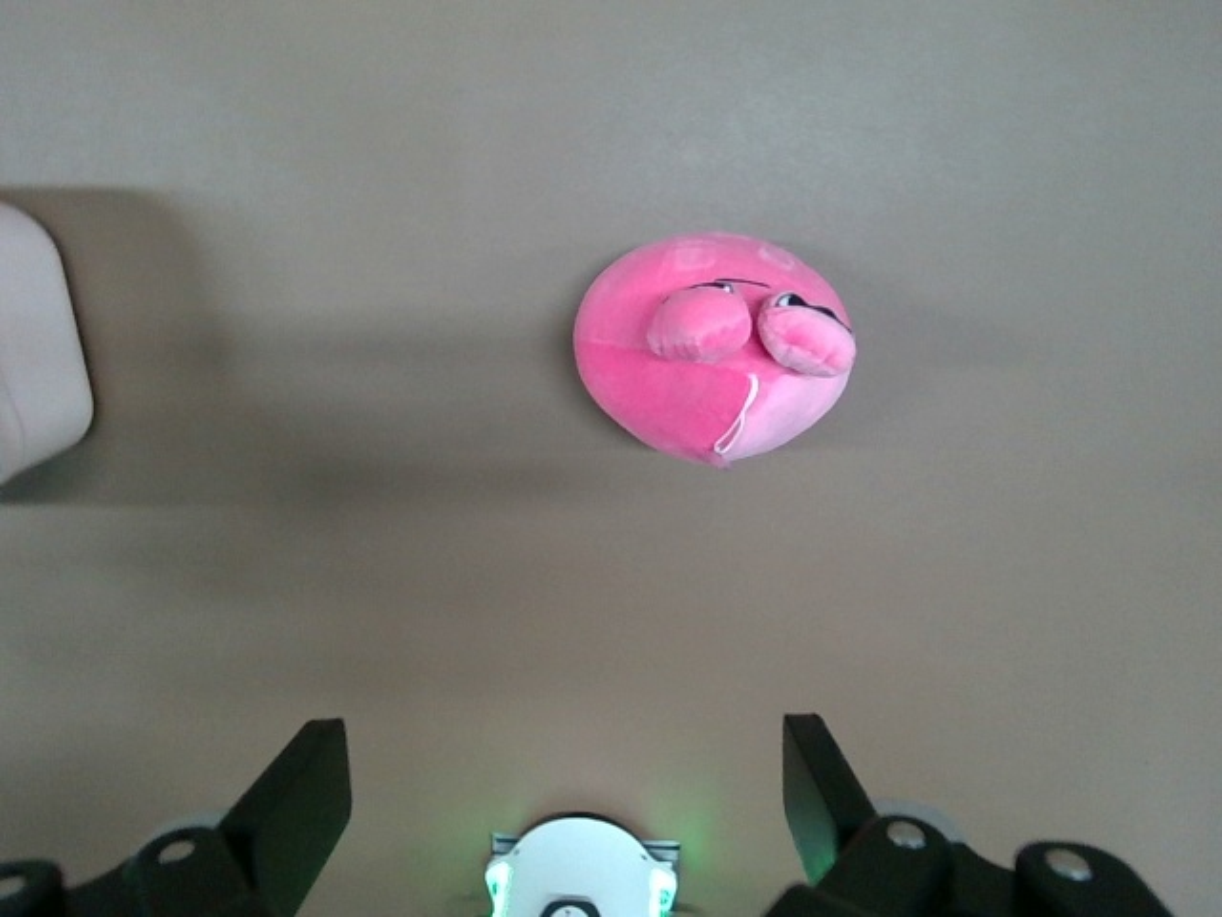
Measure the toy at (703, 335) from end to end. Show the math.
Physical size: about 16.4 cm
Opposite edges: (625, 257), (801, 432)
Size in the image = sqrt((801 - 625)^2 + (432 - 257)^2) = 248 px
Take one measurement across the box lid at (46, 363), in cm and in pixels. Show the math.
Physical size: about 16.9 cm
Opposite edges: (46, 232), (46, 459)
Size in the image = 459 - 232 = 227 px
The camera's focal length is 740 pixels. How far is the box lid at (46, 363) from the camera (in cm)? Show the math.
Distance from the camera = focal length * physical size / size in the image = 740 * 16.9 / 227 = 55.1 cm
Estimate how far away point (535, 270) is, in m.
0.566
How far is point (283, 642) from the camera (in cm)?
67.4
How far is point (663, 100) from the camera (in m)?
0.527
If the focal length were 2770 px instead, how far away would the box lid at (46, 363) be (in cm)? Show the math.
Distance from the camera = focal length * physical size / size in the image = 2770 * 16.9 / 227 = 206.2 cm
